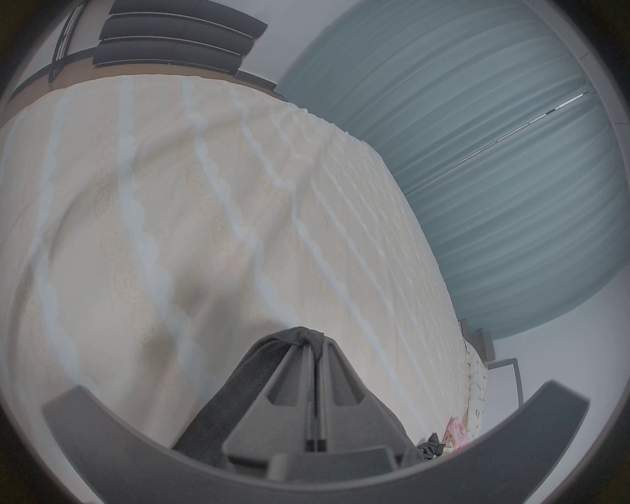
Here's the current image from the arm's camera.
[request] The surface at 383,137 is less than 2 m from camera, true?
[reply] yes
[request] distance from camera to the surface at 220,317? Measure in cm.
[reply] 9.7 cm
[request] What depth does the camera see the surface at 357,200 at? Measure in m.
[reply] 0.329 m
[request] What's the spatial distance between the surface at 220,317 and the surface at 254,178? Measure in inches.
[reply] 5.4 in
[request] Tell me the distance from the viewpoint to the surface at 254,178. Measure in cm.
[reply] 16.5 cm
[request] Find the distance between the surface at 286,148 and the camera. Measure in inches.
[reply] 8.9 in
